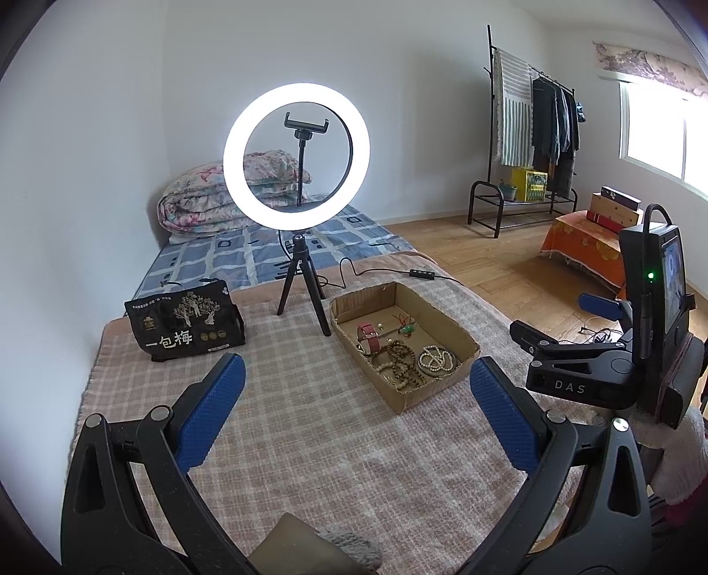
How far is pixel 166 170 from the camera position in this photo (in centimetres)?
121.8

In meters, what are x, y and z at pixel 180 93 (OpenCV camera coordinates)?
(-1.038, -1.099, 1.088)

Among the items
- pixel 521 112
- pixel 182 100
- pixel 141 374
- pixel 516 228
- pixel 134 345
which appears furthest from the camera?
pixel 516 228

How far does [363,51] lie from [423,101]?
1.948ft

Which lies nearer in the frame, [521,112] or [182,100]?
[182,100]

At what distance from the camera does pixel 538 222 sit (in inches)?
85.46

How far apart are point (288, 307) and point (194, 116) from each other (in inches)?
56.14

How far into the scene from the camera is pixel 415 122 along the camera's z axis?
1764 millimetres

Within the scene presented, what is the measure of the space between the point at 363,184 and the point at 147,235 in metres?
1.444

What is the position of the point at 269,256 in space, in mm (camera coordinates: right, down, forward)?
(-300, -79, 927)

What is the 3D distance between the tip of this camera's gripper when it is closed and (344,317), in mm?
439

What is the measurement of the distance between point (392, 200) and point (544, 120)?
5.029 ft

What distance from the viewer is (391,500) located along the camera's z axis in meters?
0.256

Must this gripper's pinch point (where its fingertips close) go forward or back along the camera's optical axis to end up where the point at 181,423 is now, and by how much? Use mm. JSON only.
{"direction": "back", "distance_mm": 66}

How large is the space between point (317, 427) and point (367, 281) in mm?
425

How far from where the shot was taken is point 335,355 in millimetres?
489

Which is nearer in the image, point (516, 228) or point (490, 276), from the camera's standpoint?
point (490, 276)

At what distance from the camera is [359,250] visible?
0.925 meters

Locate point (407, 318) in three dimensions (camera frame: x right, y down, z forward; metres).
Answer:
(0.112, 0.084, 0.564)

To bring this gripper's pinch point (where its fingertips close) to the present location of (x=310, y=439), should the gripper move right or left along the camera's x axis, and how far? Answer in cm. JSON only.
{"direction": "left", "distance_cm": 6.3}

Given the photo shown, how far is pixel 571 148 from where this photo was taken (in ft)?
5.405

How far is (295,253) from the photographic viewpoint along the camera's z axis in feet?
1.698

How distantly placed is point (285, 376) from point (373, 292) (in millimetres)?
253

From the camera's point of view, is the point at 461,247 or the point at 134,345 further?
the point at 461,247

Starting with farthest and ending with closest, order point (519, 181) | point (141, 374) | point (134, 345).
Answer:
1. point (519, 181)
2. point (134, 345)
3. point (141, 374)

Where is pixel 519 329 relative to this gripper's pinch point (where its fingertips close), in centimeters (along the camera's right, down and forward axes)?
(13.3, 0.6, 5.9)

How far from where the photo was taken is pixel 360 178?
483 millimetres
